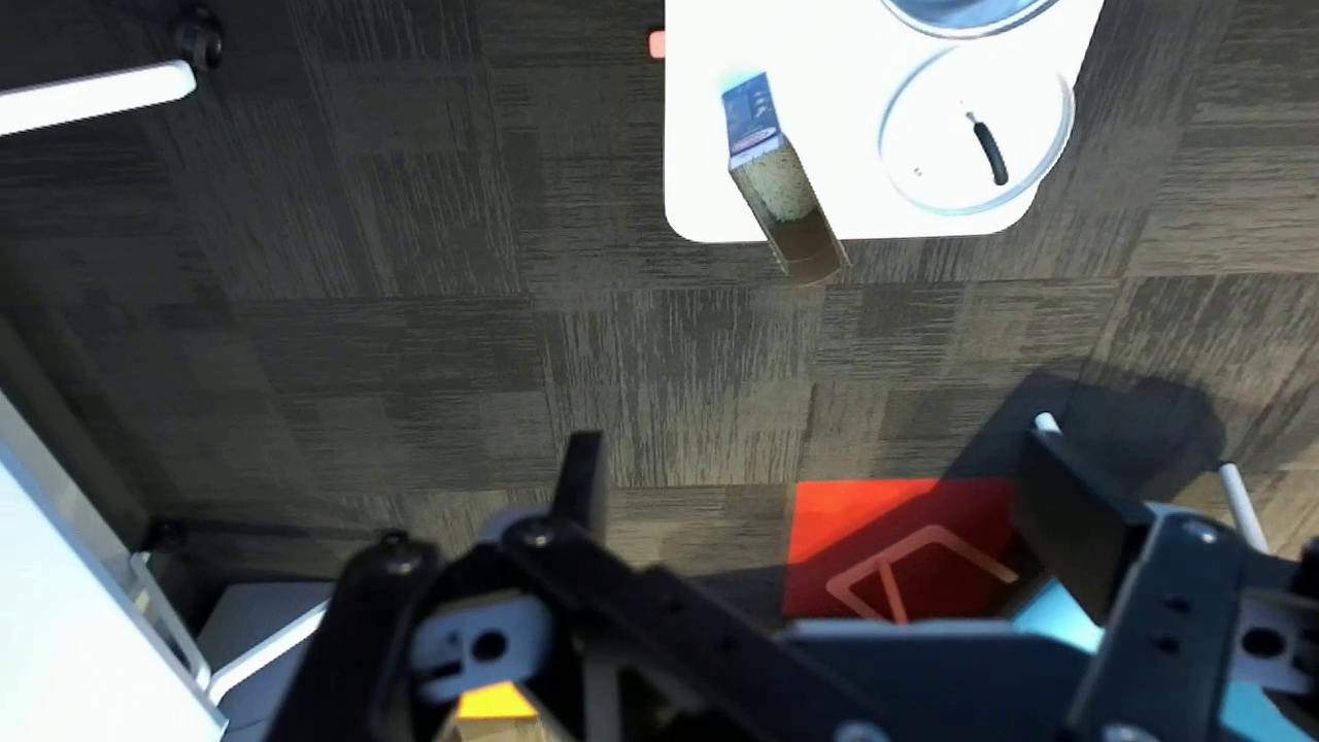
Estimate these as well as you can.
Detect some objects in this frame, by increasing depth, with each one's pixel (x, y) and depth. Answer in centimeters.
cardboard box: [768, 171]; 53.9 cm
clear round container: [974, 128]; 61.2 cm
orange object: [901, 551]; 208.0 cm

